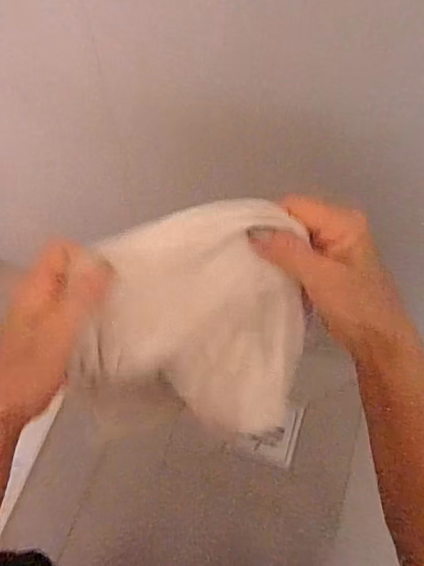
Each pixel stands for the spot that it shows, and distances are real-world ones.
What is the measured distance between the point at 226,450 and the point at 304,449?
0.110m

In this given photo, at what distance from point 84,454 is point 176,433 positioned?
131 millimetres

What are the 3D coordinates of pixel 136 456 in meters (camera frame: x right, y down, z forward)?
(-0.107, 0.245, 0.716)

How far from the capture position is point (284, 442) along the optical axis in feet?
2.369

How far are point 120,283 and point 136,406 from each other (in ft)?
1.455

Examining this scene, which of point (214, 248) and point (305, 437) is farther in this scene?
point (305, 437)

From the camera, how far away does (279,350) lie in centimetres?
34.3

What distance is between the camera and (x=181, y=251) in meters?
0.327

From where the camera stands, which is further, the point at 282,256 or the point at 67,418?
the point at 67,418

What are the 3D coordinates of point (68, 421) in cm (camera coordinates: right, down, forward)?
(-20.4, 19.5, 71.9)

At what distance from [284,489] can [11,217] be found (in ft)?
1.832

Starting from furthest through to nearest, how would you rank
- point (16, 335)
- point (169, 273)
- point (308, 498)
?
point (308, 498), point (169, 273), point (16, 335)

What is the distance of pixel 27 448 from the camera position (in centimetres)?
74.2

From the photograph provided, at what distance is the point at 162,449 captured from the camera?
720mm

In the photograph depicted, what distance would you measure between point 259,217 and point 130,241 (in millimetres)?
81

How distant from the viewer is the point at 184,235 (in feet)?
1.062

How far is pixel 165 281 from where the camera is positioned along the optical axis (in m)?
0.330

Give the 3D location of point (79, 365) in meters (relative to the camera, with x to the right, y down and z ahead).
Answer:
(-0.090, 0.056, 0.347)

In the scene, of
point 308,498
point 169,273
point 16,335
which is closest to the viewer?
point 16,335

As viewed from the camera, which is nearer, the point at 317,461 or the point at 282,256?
the point at 282,256

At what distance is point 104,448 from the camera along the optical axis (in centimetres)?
71.3

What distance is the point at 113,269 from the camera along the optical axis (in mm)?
320

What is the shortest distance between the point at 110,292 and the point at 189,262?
53mm
